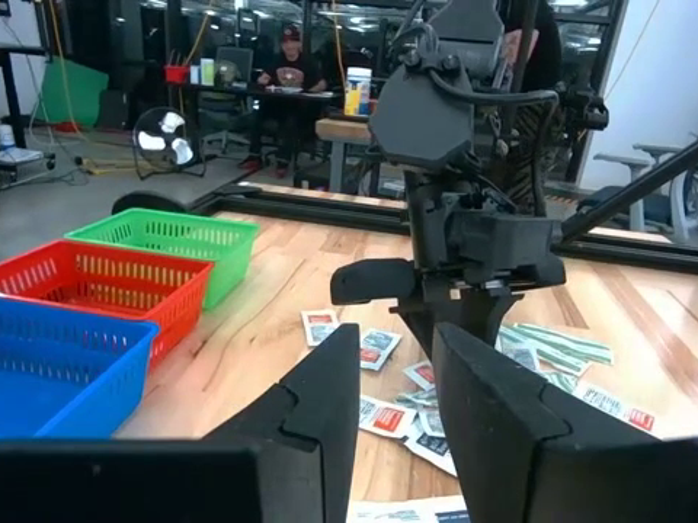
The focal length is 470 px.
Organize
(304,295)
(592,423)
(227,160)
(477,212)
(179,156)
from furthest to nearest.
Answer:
(227,160)
(179,156)
(304,295)
(477,212)
(592,423)

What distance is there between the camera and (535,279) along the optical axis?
0.318 m

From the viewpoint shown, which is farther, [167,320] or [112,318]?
[167,320]

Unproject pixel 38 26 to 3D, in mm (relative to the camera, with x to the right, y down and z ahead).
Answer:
(-2556, -1934, 3896)

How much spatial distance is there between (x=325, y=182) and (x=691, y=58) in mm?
2900

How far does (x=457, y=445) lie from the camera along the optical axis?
3.47 inches

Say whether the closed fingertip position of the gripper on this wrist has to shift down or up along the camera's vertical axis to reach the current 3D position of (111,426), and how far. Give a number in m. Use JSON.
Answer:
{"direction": "down", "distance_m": 0.080}

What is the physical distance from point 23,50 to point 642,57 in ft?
15.225

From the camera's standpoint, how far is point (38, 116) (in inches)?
171.79

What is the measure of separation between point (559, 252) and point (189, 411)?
1.779 ft

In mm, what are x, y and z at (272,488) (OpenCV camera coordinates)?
(-6, 18, 37)

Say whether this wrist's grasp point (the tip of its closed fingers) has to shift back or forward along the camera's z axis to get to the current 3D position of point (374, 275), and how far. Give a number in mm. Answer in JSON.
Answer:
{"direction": "forward", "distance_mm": 212}

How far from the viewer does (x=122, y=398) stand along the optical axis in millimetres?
290

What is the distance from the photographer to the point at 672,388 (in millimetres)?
379

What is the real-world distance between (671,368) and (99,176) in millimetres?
4426

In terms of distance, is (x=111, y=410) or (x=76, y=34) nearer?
(x=111, y=410)

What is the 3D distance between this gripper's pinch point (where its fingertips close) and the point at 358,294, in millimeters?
207

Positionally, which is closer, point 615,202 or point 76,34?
point 615,202

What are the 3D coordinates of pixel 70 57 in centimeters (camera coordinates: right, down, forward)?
(-254.4, -186.7, 432.0)

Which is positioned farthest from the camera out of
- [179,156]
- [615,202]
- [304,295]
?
[179,156]

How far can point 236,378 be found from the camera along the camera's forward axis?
1.160 feet

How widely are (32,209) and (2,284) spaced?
3397mm

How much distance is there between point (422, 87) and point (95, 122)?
4.995 metres

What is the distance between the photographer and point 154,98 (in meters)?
4.359

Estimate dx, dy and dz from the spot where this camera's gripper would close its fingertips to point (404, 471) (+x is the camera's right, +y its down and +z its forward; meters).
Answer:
(0.022, 0.107, 0.173)

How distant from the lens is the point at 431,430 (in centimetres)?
31.1

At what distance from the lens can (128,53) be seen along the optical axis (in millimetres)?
4301
